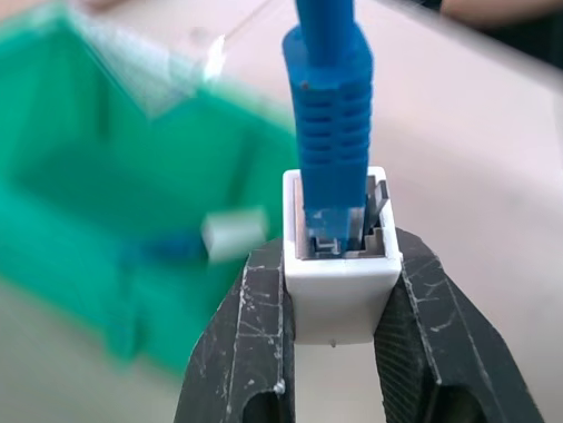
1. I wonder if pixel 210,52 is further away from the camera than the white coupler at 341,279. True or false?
True
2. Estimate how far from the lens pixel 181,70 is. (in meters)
Approximately 0.219 meters.
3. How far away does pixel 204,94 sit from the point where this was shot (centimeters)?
The depth is 21.8 centimeters.
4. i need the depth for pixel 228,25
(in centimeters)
I'd estimate 43.6 centimeters.
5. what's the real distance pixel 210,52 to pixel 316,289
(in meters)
Looks like 0.364 meters.
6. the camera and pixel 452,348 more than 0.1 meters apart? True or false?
False
